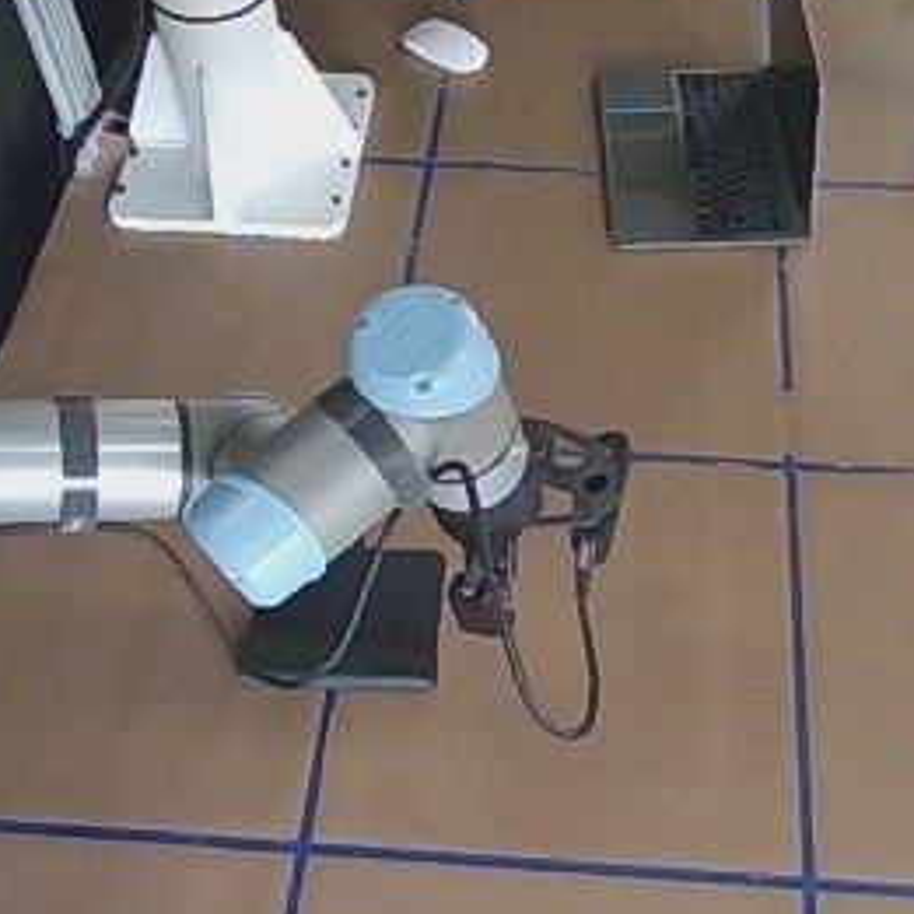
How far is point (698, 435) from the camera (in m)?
1.260
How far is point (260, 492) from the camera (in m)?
0.686
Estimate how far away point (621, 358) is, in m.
1.314
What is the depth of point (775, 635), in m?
1.133
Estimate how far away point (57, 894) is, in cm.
100.4
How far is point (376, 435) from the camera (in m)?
0.698
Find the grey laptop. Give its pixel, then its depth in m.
(730, 152), 1.495 m
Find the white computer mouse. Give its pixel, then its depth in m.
(453, 47), 1.571 m
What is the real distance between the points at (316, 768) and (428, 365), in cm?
49.8
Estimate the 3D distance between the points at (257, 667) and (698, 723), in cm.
37.7
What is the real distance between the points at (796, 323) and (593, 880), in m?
0.628
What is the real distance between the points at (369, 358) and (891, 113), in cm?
105.7
